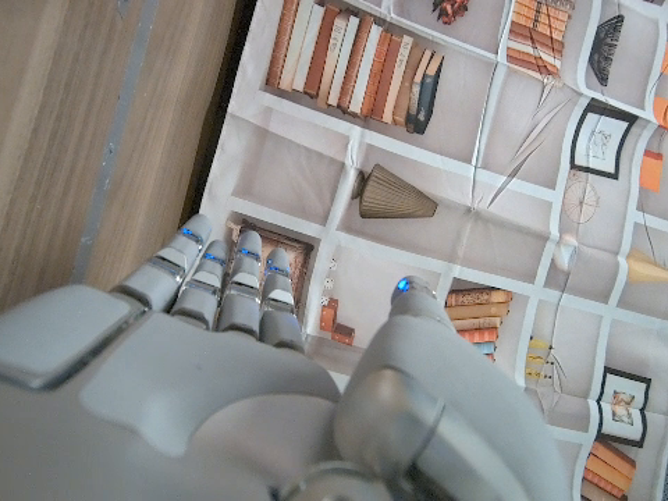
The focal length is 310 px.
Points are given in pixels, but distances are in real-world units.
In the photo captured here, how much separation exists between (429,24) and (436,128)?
0.150 metres

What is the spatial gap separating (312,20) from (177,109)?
258 millimetres

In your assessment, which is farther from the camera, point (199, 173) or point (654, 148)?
point (654, 148)

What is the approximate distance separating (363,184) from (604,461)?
577mm

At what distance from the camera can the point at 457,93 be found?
515 mm

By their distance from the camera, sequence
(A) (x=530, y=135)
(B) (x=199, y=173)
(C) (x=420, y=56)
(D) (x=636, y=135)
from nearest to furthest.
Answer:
(B) (x=199, y=173), (C) (x=420, y=56), (A) (x=530, y=135), (D) (x=636, y=135)

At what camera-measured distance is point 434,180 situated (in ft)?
1.643

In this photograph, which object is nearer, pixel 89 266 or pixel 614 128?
pixel 89 266

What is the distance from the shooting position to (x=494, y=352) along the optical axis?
20.81 inches

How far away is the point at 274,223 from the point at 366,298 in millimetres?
175

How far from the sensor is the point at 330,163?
45.6cm

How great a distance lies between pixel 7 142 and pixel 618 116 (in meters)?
0.793

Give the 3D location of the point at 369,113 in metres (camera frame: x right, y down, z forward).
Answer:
(0.050, -0.190, 0.477)

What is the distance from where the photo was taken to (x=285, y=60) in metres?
0.445

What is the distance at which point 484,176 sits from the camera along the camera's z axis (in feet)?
1.720

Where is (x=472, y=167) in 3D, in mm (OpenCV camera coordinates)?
(213, -120, 519)

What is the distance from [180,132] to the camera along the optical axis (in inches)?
13.10

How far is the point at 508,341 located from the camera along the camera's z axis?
0.534 metres

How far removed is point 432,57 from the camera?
504mm

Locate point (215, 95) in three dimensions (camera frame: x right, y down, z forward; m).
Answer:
(-0.172, -0.206, 0.429)

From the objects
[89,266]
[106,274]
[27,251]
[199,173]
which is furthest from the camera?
[199,173]

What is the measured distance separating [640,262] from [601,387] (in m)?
0.208

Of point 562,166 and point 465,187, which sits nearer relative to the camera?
point 465,187
